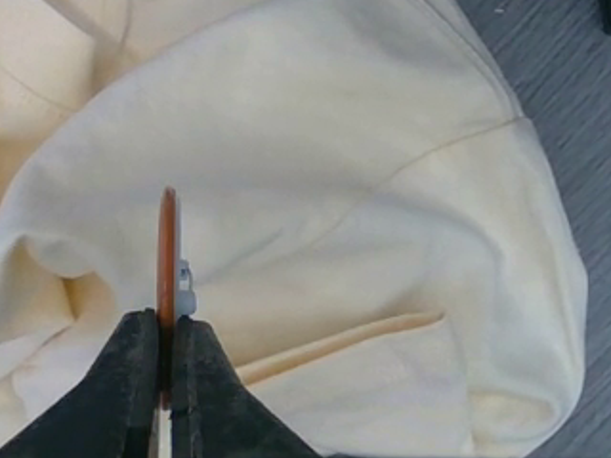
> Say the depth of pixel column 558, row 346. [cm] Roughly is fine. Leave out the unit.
26
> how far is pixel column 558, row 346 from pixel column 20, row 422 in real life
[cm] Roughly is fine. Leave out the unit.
19
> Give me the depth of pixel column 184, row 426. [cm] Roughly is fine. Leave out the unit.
9
